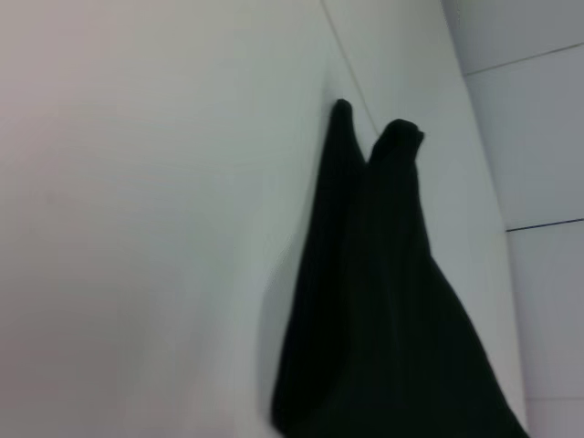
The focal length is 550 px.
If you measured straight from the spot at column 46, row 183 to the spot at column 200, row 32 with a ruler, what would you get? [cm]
10.2
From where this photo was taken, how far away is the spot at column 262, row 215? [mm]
229
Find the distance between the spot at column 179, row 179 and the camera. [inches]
7.1
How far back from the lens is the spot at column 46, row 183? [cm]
13.3
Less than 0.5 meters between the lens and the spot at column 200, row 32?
yep
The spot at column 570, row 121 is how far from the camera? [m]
1.025
